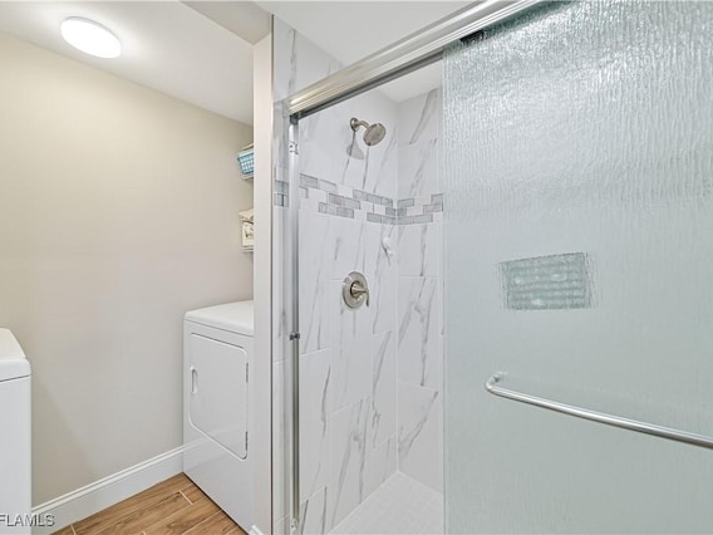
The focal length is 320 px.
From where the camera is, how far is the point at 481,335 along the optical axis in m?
0.89

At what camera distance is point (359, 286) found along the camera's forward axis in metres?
1.67

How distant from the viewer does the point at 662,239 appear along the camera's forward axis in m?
0.65

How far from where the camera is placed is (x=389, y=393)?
6.26 ft

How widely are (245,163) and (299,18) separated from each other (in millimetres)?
979

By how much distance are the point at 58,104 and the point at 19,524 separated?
168 cm

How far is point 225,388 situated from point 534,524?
4.33 ft

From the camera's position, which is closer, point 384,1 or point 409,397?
point 384,1

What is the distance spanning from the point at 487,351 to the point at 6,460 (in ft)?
4.01

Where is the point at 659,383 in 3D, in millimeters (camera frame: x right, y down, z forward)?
(644, 246, 646)

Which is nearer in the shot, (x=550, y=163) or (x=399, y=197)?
(x=550, y=163)

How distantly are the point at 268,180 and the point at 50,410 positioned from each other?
1.46 m

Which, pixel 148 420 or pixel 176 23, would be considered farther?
pixel 148 420

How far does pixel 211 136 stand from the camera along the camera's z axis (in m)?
2.08

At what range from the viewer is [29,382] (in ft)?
2.75

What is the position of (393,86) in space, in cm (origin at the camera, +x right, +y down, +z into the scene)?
(21, -103, 179)

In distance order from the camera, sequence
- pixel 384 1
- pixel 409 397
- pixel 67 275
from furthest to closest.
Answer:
pixel 409 397 > pixel 67 275 > pixel 384 1

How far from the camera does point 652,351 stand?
656 millimetres

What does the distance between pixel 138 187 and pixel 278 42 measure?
1.11 m

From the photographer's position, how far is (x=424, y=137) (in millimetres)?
1879

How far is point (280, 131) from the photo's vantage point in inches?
52.5

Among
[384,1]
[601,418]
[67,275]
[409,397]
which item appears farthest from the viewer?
[409,397]

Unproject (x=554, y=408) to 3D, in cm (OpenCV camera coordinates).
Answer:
(48, 34, 75)
